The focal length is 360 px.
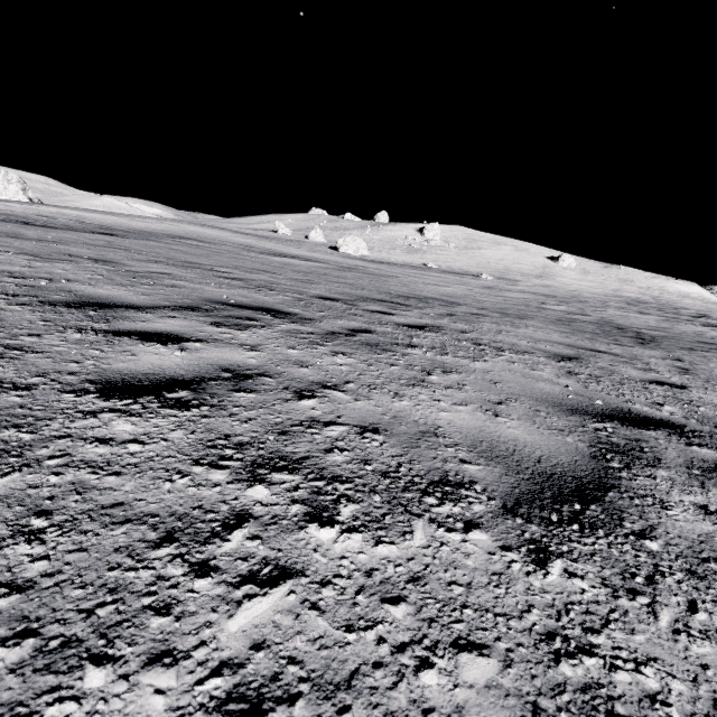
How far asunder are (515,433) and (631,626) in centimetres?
126

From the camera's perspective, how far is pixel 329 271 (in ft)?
50.3

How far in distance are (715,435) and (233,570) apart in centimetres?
372

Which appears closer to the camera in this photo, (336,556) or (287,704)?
(287,704)

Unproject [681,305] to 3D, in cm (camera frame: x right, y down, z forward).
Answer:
(4150, -683, 4603)

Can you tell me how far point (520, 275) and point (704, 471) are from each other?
54927mm

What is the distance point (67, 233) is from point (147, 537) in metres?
13.5

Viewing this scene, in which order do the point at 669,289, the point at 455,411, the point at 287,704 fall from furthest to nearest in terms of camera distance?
the point at 669,289 > the point at 455,411 > the point at 287,704

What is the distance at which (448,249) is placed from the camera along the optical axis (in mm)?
60938

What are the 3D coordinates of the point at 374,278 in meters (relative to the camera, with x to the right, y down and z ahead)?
(0.73, -3.62, 16.20)

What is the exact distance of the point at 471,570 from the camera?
1122mm

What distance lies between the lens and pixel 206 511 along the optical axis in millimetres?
1175

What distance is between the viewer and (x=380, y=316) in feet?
19.4

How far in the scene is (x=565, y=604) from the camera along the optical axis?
1.06m

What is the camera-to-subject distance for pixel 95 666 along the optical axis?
0.73m

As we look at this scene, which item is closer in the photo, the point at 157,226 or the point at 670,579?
the point at 670,579

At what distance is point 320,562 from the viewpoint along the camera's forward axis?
1.06 m

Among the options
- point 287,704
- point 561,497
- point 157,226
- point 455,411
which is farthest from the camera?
point 157,226

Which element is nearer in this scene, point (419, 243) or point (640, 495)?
point (640, 495)

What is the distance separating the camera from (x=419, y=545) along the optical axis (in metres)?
1.19

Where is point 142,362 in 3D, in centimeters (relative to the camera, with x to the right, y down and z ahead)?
(-139, 3, 231)

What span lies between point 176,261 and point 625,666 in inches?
379

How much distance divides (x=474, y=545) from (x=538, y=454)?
98cm
